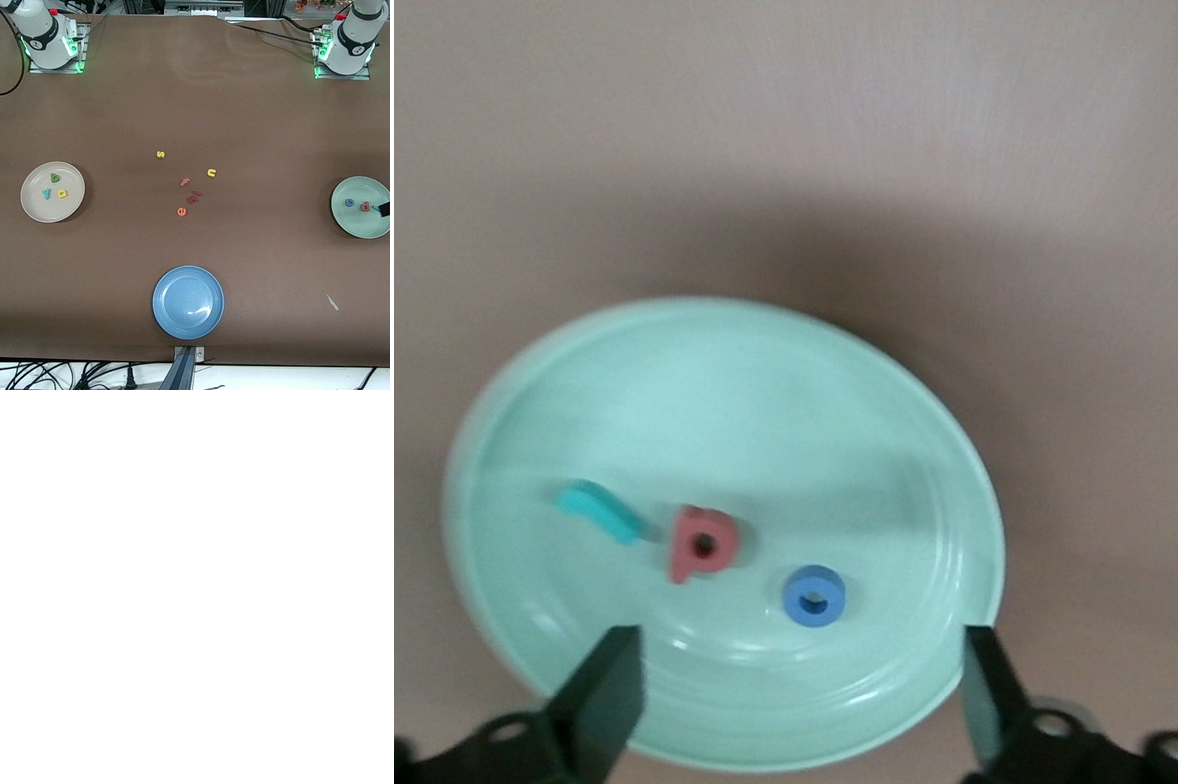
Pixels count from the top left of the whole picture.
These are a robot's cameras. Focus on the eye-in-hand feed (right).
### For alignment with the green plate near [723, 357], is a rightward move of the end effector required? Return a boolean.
false

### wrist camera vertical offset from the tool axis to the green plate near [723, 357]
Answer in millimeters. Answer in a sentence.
In the gripper frame, the green plate near [723, 357]'s up/down displacement from the approach line is 73 mm up.

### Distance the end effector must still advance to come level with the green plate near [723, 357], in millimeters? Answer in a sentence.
For the fingertips to be even with the green plate near [723, 357], the arm must advance 62 mm.

